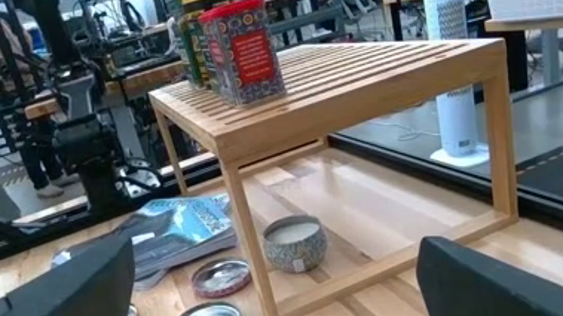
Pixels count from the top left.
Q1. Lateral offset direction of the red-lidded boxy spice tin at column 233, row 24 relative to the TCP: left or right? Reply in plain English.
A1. The lateral correction needed for the red-lidded boxy spice tin is to the left.

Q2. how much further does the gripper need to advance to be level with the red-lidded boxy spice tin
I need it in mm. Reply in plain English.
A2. The red-lidded boxy spice tin lies ahead of the gripper tips, along the gripper axis, by 299 mm.

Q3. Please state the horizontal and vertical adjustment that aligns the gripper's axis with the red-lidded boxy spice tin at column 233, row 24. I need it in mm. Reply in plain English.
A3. The alignment correction needed for the red-lidded boxy spice tin at column 233, row 24 in the gripper's own frame is 11 mm to the left and 38 mm up.

